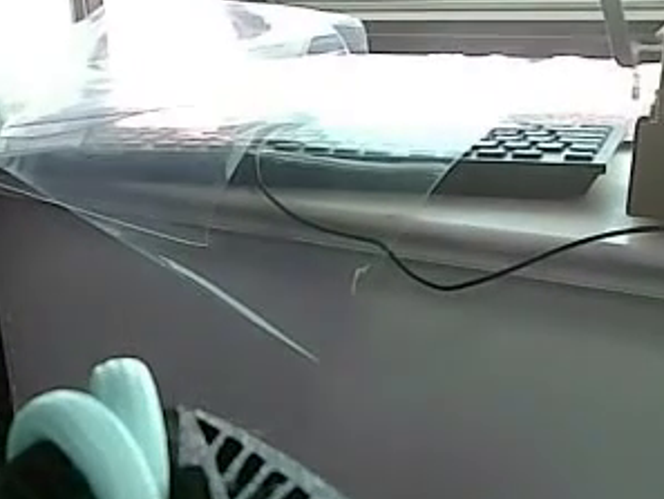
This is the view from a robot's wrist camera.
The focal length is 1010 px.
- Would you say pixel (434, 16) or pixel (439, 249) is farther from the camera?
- pixel (434, 16)
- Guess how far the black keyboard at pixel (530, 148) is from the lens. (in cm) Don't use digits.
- sixty-three centimetres
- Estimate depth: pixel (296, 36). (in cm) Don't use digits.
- eighty-six centimetres
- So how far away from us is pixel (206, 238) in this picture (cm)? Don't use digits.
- sixty-eight centimetres
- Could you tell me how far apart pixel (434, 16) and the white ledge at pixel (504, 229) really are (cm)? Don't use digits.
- sixty-three centimetres
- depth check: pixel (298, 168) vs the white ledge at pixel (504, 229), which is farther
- pixel (298, 168)
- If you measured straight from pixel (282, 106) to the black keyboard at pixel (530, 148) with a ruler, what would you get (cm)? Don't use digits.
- twenty centimetres
